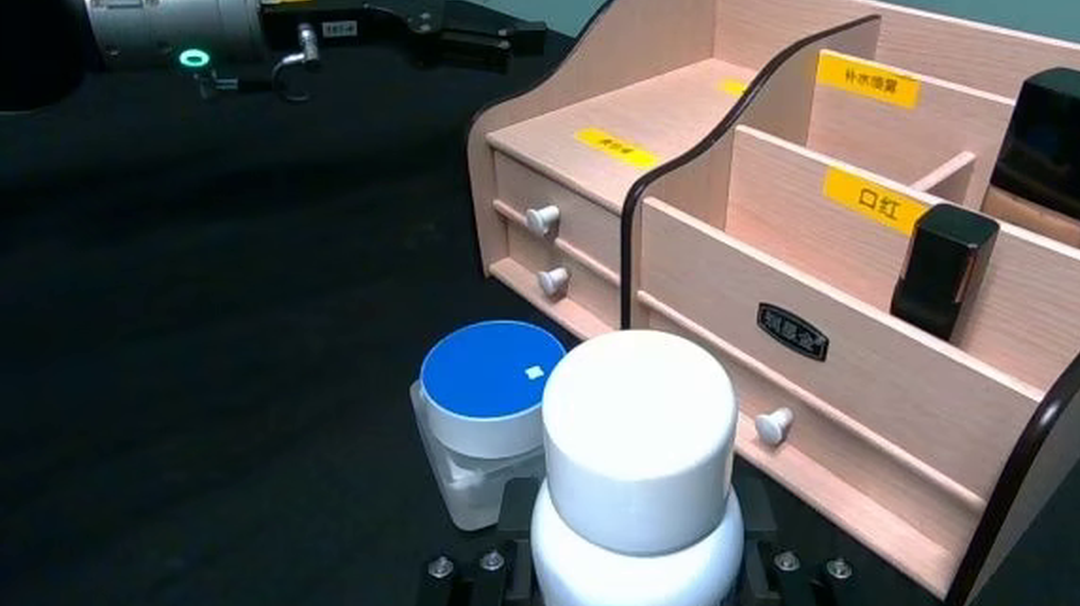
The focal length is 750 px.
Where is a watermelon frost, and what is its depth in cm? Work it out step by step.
Location: (488, 380)
Endpoints: (457, 525), (497, 321)
Span in pixels = sqrt((497 - 457)^2 + (525 - 321)^2) = 208 px
Physical span ≈ 7.8 cm
Depth = focal length * physical span / span in pixels = 750 * 7.8 / 208 = 28.1 cm
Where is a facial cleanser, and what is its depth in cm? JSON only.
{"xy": [639, 442], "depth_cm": 12.3}
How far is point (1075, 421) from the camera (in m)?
0.229
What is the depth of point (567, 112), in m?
0.395
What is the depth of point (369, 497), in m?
0.294
